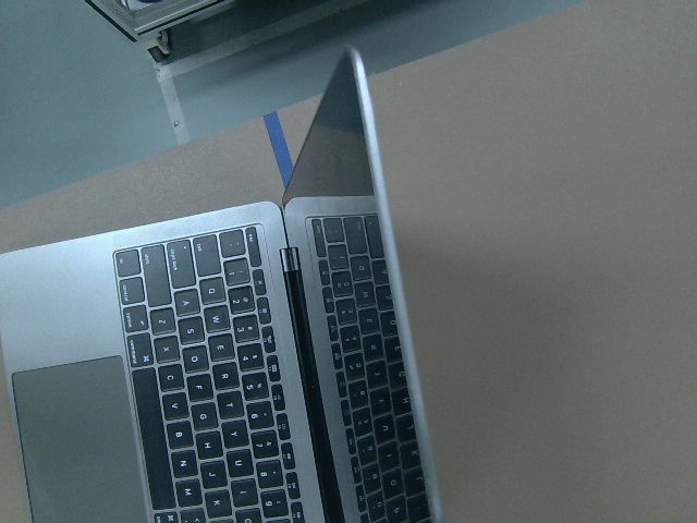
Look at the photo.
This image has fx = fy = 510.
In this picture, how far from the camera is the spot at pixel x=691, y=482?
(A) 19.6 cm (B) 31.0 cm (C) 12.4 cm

B

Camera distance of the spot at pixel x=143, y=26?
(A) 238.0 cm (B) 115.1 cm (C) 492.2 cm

B

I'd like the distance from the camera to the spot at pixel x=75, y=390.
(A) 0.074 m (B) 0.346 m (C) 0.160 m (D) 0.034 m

B

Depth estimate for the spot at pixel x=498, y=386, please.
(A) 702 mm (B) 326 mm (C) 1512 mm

B

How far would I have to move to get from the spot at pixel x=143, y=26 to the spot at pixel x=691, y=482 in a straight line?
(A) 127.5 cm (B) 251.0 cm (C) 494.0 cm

A

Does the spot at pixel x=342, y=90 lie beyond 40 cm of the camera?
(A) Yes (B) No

B

